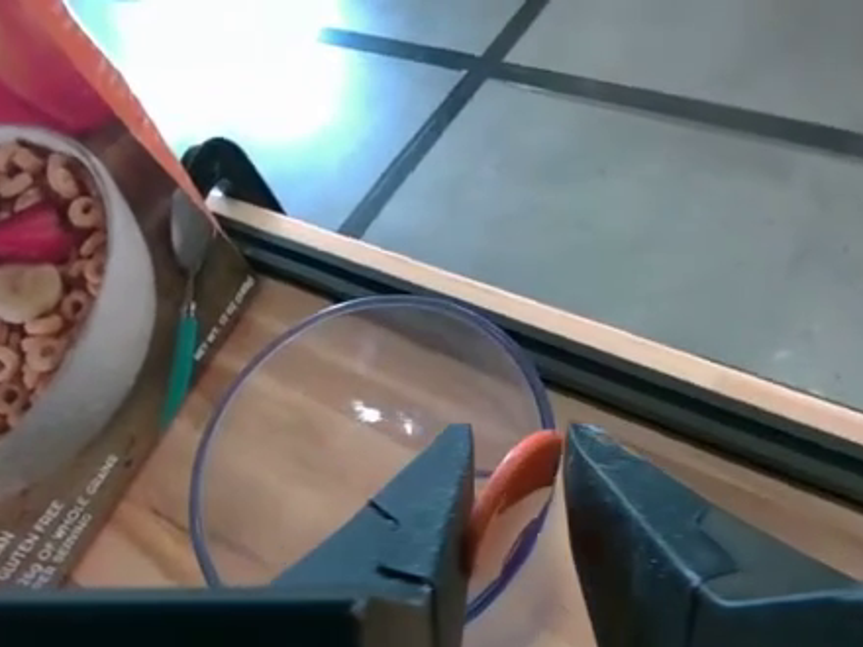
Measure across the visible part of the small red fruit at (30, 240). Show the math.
Physical size ≈ 2.1 cm
Edges: (30, 208), (30, 261)
Size in the image = 261 - 208 = 53 px
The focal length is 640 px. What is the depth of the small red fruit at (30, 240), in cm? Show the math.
Distance from the camera = focal length * physical size / size in the image = 640 * 2.1 / 53 = 25.4 cm
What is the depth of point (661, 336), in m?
1.258
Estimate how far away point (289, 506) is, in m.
0.302
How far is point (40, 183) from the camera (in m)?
0.258
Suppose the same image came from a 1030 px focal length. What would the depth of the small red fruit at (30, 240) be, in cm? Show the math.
Distance from the camera = focal length * physical size / size in the image = 1030 * 2.1 / 53 = 40.8 cm
